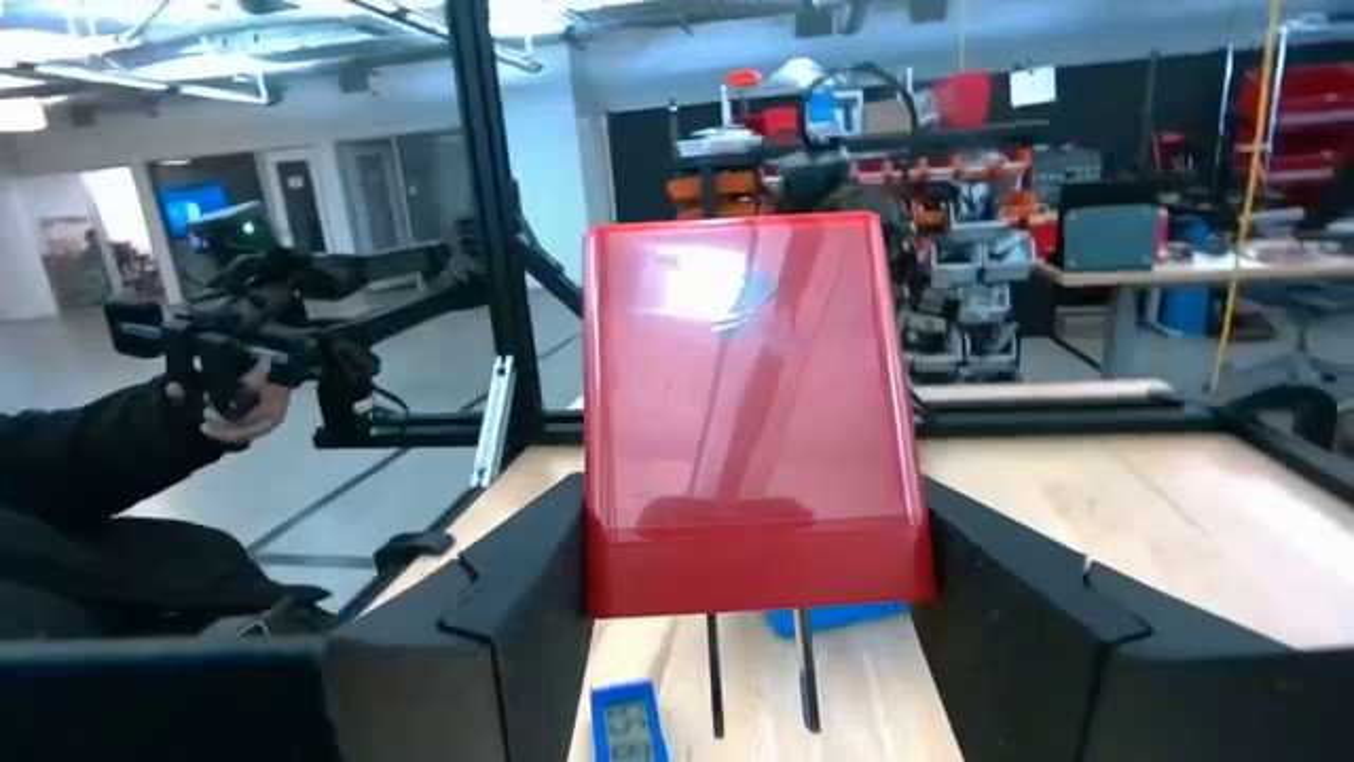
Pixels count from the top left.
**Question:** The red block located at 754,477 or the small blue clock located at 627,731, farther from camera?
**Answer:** The more distant is the small blue clock.

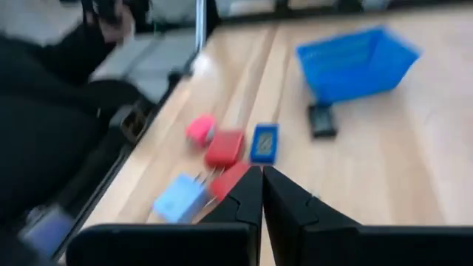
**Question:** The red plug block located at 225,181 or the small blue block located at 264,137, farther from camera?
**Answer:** The more distant is the small blue block.

